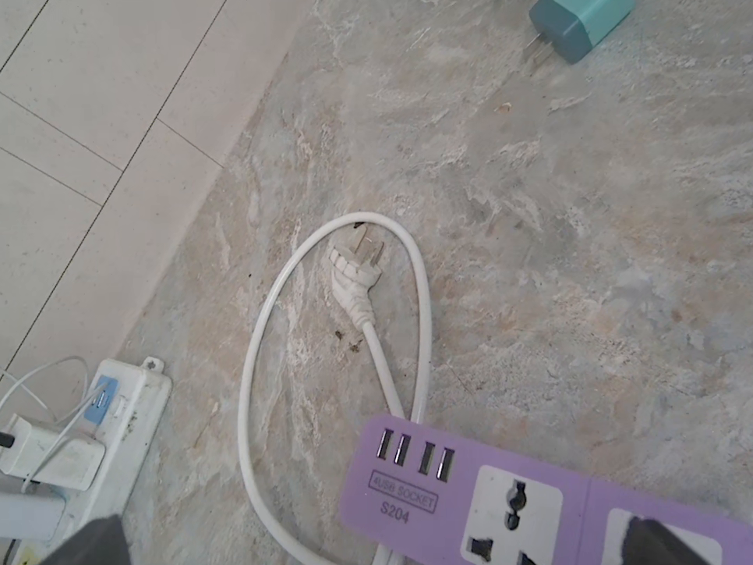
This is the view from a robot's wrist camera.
Q: From the camera's angle, does the white power strip at x=133, y=411 head right if it's pushed away from the plug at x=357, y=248?
A: No
Q: Suppose the robot spins its wrist half a turn around the camera's viewing axis. Would the white power strip at x=133, y=411 then appear left or right of the plug?
A: Right
Q: If you crop this photo a little at a time from the bottom edge, which of the plug or the purple power strip at x=419, y=470 gets cut off first?
A: The purple power strip
Q: Rotate this image 180 degrees: would the plug then appear higher than the purple power strip at x=419, y=470?
A: No
